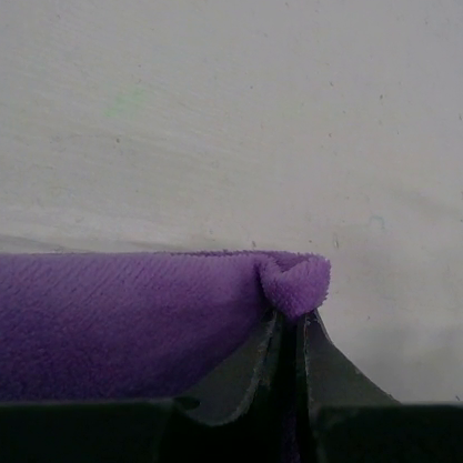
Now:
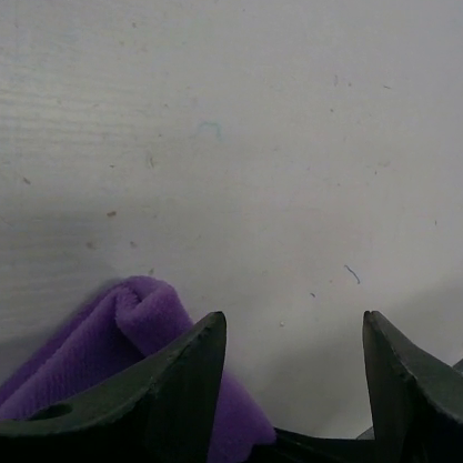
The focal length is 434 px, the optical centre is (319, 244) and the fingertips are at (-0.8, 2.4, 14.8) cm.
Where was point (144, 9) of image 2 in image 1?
[336, 125]
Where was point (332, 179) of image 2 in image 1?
out of view
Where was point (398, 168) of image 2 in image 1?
out of view
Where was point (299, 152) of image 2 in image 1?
[440, 252]
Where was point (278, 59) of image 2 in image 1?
[422, 172]
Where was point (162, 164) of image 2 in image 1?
[344, 246]
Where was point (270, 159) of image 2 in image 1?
[419, 254]
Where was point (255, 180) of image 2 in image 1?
[409, 272]
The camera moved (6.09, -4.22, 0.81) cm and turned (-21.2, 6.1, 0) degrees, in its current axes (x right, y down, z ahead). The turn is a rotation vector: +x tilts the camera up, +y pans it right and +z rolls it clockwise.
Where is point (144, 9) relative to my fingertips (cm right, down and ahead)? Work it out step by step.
Same point in image 1: (336, 125)
Lens distortion: small
Corrected for the turn = (336, 125) rotated by (21.2, -6.1, 0) degrees = (288, -78)
Shift in x = 288 - 144 = 144 px
Pixels from centre = 288 - 319 = -31 px
Depth = (focal length × move right - pixels from centre × move ahead) / shift = (434 × 6.09 - (-31) × 0.81) / 144 = (2643.06 - (-25.11)) / 144 = 2668.17 / 144 = 18.5 cm
Right of the camera ≈ -7.5 cm
Down from the camera ≈ -10.2 cm
From the fingertips = (right, down, depth) - fingertips = (-7.5, -10.2, 18.5) - (-0.8, 2.4, 14.8) = (-6.7, -12.6, 3.7) cm
If I closed now, would that point be between the fingertips? no
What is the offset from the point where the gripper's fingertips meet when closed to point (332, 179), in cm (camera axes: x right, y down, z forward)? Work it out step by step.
Same point in image 1: out of view, so can't triangulate
Depth by eye ≈ 28.9 cm
Right of the camera = (x - centre x) × depth / focal length = (332 - 319) × 28.9 / 434 = 0.9 cm
Down from the camera = (y - centre y) × depth / focal length = (179 - 244) × 28.9 / 434 = -4.3 cm
From the fingertips = (right, down, depth) - fingertips = (0.9, -4.3, 28.9) - (-0.8, 2.4, 14.8) = (1.7, -6.7, 14.1) cm
If I closed now, would that point be between the fingertips? no
